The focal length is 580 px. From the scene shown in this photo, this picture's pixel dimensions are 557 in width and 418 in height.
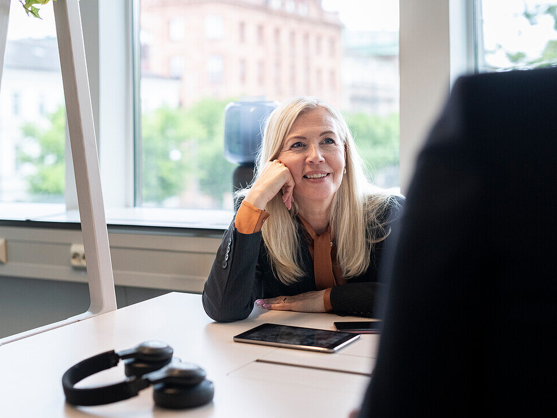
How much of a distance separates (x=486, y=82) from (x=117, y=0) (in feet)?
8.89

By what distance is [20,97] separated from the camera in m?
2.99

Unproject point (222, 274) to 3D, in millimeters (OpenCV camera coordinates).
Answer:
(-147, 170, 1500)

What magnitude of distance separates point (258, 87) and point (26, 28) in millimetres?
1329

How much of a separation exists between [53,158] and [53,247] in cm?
61

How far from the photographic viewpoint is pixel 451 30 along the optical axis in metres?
1.97

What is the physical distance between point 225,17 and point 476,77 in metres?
2.42

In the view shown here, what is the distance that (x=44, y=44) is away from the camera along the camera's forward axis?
2.95 m

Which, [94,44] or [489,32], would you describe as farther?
[94,44]

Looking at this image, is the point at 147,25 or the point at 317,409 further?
the point at 147,25

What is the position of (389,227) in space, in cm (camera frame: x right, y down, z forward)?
(33, 5, 172)

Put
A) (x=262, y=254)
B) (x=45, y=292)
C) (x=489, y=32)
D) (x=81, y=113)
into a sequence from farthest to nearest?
1. (x=45, y=292)
2. (x=489, y=32)
3. (x=262, y=254)
4. (x=81, y=113)

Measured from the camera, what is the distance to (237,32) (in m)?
2.63

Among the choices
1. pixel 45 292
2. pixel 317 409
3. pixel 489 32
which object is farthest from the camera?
pixel 45 292

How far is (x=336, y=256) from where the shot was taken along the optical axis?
5.53 ft

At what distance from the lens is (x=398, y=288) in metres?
0.40

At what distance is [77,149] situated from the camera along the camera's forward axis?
1.44 metres

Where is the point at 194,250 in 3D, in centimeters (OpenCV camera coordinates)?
(-33, 16, 224)

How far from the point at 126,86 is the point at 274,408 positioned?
2293 mm

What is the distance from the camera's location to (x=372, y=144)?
2.33 meters

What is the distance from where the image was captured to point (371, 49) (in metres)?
2.29

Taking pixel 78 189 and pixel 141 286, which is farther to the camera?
pixel 141 286

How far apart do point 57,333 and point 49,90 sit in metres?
2.03
